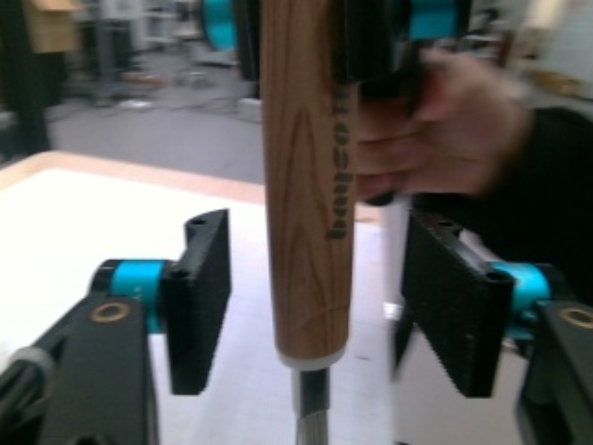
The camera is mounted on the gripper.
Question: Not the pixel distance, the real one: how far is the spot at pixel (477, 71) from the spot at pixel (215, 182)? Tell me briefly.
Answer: Around 471 mm.

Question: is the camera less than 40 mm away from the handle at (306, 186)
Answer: No

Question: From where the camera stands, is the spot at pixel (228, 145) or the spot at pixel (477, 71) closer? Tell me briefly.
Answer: The spot at pixel (477, 71) is closest.

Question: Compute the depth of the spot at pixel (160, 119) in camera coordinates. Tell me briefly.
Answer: The depth is 2875 mm.

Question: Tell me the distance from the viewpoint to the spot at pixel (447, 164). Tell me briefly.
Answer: The spot at pixel (447, 164) sits about 217 mm away.

